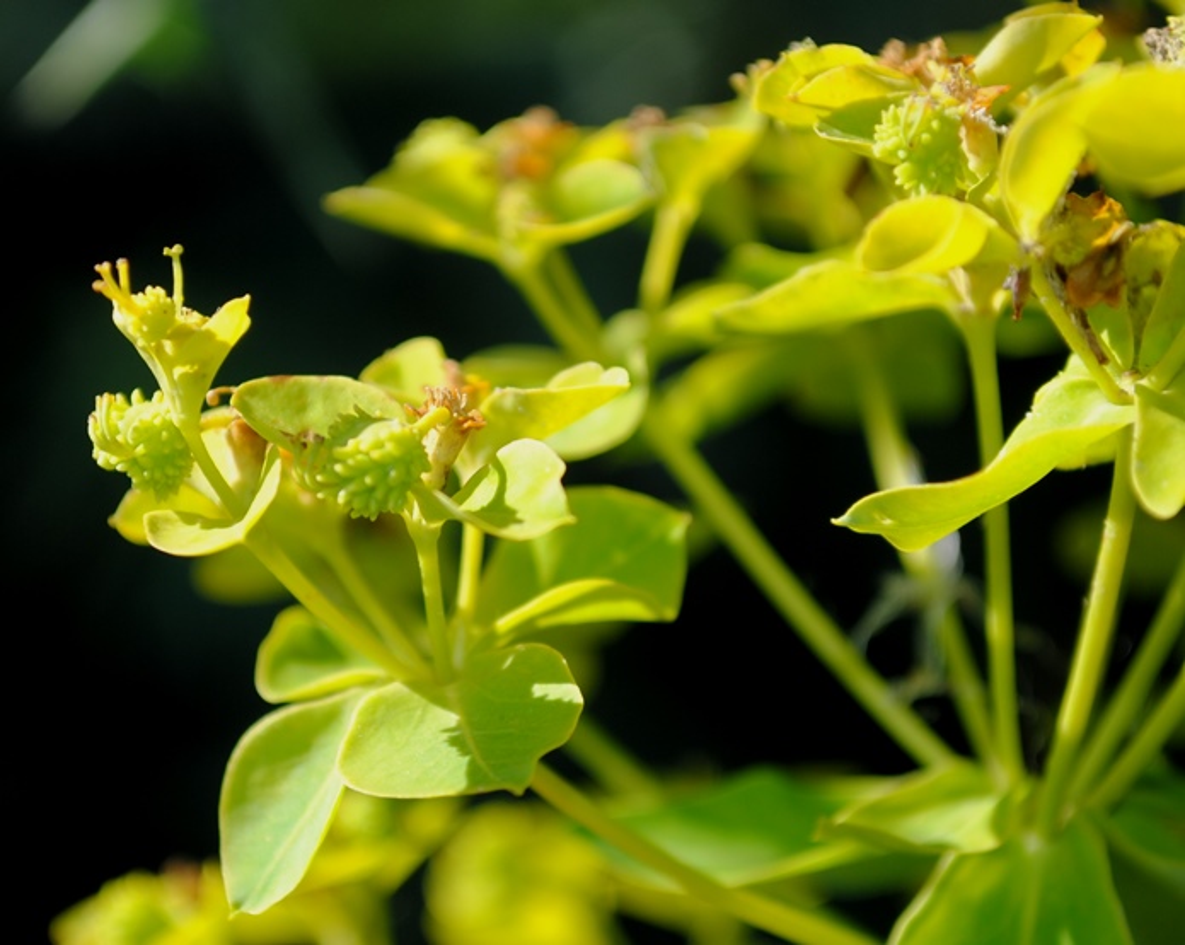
Prompt: What's the depth to the bumpy green seed pod at column 367, row 466? Roughly is fine.
Response: 0.08 m

Prompt: Estimate the camera's range to the thick stem at column 996, row 548. Roughly is fine.
Response: 0.10 m

Prompt: Depth of the green leaf at column 769, row 834 from the viewer? Roughly is fine.
Response: 0.10 m

